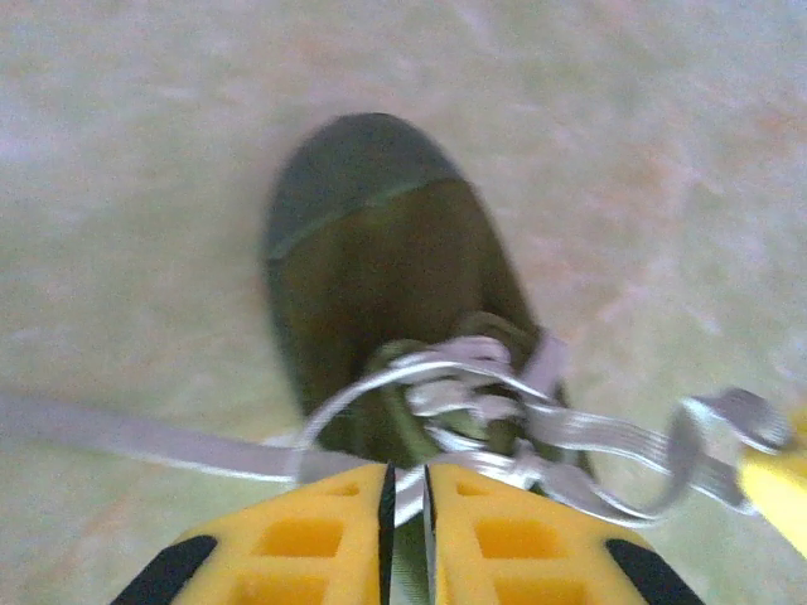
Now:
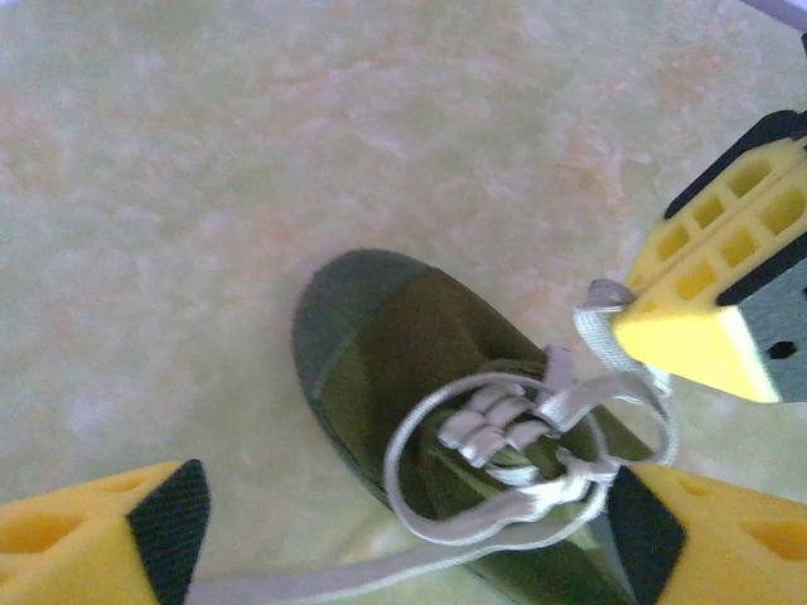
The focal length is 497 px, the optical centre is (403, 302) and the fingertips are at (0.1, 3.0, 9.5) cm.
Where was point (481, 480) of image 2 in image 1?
[419, 431]
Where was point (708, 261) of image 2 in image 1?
out of view
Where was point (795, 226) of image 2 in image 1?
out of view
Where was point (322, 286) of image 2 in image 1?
[335, 139]
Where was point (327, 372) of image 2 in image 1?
[298, 238]
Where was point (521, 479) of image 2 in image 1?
[459, 448]
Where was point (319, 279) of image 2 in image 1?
[336, 129]
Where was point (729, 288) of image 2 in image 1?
out of view
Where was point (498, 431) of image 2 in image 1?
[463, 391]
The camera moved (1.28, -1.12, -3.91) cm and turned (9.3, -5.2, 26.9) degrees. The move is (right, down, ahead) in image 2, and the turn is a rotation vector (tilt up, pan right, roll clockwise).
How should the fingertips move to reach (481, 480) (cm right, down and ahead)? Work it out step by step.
Same point in image 1: (419, 431)
Lens distortion: small
With the camera's turn undone = (419, 431) rotated by (-9.3, 5.2, -26.9) degrees = (545, 487)
Parallax in x = 545 − 481 = 64 px
Pixels from centre = 545 − 403 = 142 px
Depth = (focal length × move right − pixels from centre × move ahead) ÷ parallax = (497 × 1.28 − 142 × (-3.91)) ÷ 64 = (636.16 − (-555.22)) ÷ 64 = 1191.38 ÷ 64 = 18.6 cm
Right of the camera = (x − centre x) × depth ÷ focal length = (481 − 403) × 18.6 ÷ 497 = 2.9 cm
Down from the camera = (y − centre y) × depth ÷ focal length = (480 − 302) × 18.6 ÷ 497 = 6.7 cm
Offset = (right, down, depth) − fingertips = (2.9, 6.7, 18.6) − (0.1, 3.0, 9.5) = (2.8, 3.7, 9.1) cm
Between the fingers? no
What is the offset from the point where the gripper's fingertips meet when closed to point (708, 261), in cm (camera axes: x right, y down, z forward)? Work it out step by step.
Same point in image 1: out of view, so can't triangulate
Depth ≈ 12.3 cm
Right of the camera = (x − centre x) × depth ÷ focal length = (708 − 403) × 12.3 ÷ 497 = 7.5 cm
Down from the camera = (y − centre y) × depth ÷ focal length = (261 − 302) × 12.3 ÷ 497 = -1.0 cm
Offset = (right, down, depth) − fingertips = (7.5, -1.0, 12.3) − (0.1, 3.0, 9.5) = (7.4, -4.0, 2.8) cm
Between the fingers? no
